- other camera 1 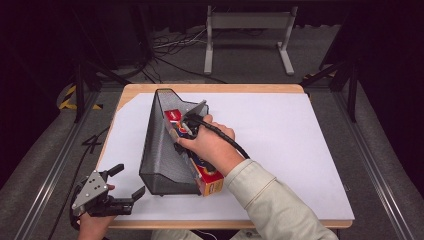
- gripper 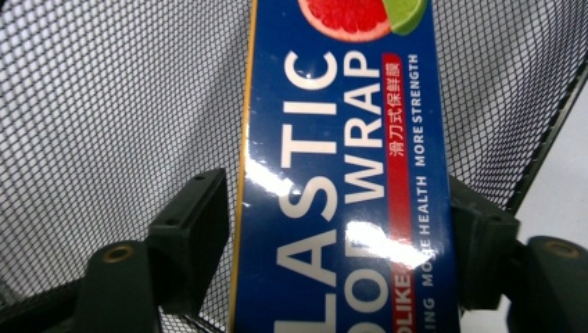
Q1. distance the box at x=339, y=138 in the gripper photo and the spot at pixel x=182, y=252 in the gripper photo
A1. I get 4.7 cm.

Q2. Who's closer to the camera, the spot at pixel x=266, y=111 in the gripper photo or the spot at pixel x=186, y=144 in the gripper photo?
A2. The spot at pixel x=266, y=111 in the gripper photo is nearer.

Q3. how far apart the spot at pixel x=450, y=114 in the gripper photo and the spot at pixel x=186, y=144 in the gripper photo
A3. About 16.3 cm, straight-line.

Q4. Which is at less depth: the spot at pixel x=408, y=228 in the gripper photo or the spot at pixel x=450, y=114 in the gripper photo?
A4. The spot at pixel x=408, y=228 in the gripper photo is the nearer one.

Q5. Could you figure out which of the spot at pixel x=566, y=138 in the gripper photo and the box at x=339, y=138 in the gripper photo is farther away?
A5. The spot at pixel x=566, y=138 in the gripper photo is the farther one.

